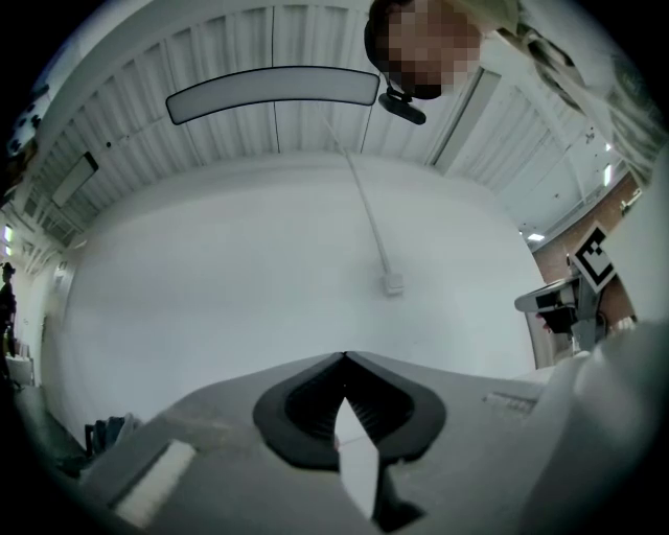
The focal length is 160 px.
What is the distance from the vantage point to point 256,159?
1062 mm

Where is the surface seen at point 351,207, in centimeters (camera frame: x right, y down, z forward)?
(8.5, -36.8, 88.7)

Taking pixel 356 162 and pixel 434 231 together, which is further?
pixel 356 162

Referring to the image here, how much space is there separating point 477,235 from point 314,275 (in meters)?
1.235

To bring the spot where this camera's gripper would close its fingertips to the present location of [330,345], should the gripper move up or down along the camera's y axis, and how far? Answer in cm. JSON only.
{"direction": "down", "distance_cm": 23.0}

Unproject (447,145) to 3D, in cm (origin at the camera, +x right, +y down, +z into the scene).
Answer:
(107.0, -120.6, 110.2)

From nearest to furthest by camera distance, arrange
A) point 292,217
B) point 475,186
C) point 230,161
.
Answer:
point 292,217, point 230,161, point 475,186

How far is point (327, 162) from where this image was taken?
1.101m

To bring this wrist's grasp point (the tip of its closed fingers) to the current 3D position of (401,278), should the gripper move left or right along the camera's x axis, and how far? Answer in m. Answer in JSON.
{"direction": "right", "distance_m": 0.277}

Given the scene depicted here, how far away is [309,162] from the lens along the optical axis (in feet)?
3.539

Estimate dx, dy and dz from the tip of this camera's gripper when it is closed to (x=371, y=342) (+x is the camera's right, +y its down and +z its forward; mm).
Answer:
(126, 230, 467)

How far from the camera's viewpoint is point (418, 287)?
2.312ft

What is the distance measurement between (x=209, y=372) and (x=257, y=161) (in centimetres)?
142.0

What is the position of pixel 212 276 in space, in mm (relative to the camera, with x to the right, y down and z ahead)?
(-571, 30, 614)

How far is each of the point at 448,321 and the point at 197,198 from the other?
1692mm

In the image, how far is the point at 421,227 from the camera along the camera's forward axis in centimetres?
89.0

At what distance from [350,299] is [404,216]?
635mm

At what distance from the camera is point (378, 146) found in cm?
119.7

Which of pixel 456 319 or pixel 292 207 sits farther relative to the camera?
pixel 292 207

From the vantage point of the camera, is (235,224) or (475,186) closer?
(235,224)

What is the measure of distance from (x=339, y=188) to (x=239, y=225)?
2.107 feet

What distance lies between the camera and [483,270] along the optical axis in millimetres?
817

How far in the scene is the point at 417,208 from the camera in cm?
97.1

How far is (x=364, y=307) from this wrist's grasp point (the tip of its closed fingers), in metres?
0.546

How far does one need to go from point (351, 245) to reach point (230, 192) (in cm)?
86.8

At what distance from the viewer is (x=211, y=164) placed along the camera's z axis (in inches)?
40.06

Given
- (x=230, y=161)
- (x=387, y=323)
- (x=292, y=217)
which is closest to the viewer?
(x=387, y=323)
